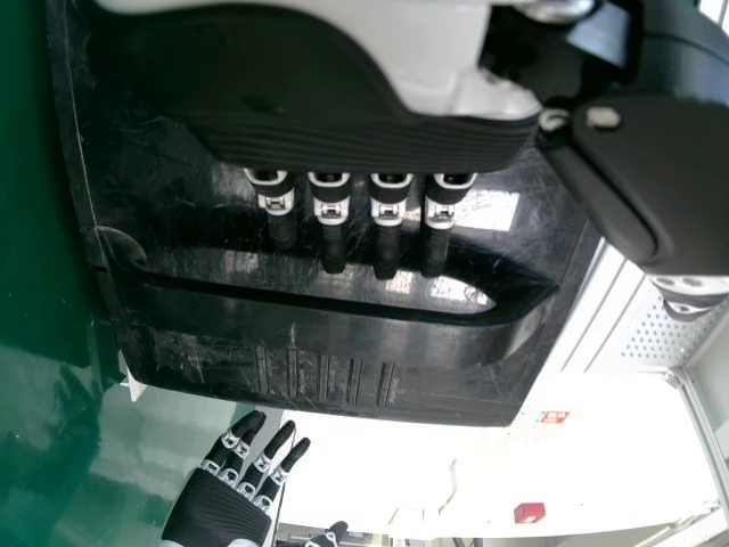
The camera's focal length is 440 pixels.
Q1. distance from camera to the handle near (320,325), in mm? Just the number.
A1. 186

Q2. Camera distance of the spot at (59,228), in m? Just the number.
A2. 0.200

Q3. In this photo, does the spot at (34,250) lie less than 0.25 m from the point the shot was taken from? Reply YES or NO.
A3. YES

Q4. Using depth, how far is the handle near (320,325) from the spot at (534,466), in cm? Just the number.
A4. 109.2

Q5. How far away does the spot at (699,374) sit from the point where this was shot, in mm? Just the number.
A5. 735

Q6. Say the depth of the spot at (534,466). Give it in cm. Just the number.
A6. 104.4

